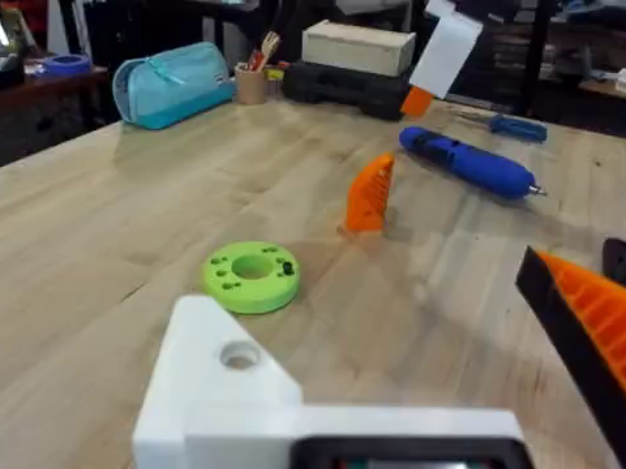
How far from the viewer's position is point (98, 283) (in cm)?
43.0

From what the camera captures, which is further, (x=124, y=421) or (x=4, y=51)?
(x=4, y=51)

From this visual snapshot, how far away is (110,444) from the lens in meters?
0.302

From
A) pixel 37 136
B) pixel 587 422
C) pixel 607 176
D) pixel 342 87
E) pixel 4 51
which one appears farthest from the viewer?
pixel 37 136

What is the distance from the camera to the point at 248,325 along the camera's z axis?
396 millimetres

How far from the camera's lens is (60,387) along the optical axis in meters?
0.335

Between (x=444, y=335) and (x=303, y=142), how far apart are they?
1.352 ft

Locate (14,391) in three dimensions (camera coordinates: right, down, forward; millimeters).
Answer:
(-211, 111, 330)

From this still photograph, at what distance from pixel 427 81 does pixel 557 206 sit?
315 millimetres

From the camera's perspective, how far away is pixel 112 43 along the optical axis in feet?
6.590

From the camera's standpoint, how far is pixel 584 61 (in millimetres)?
1750

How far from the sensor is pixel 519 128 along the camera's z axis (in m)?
0.791

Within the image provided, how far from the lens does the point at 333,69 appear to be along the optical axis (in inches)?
33.75

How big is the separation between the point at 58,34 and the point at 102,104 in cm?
39.1

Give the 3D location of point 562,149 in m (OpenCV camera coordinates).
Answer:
(0.399, -0.136, 0.771)

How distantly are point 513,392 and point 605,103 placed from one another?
69.06 inches

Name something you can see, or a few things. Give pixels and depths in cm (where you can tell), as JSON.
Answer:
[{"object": "bare white holder", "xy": [230, 371]}, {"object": "blue screwdriver", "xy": [468, 162], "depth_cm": 62.5}, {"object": "teal case", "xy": [168, 84], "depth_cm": 73.1}]

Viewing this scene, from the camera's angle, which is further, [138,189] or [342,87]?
[342,87]
